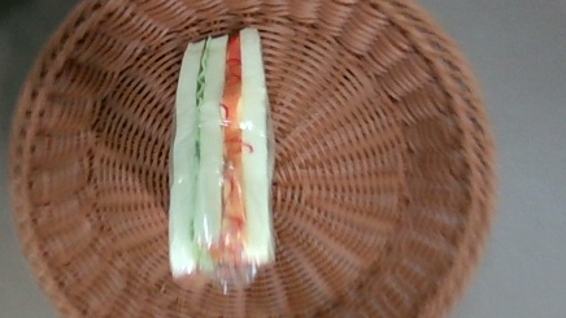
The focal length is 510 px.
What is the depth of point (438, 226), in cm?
32.0
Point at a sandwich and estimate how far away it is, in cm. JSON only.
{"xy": [225, 160], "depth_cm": 26.5}
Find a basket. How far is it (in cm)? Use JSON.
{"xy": [382, 153], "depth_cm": 33.5}
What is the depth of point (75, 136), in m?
0.333
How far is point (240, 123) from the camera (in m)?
0.270
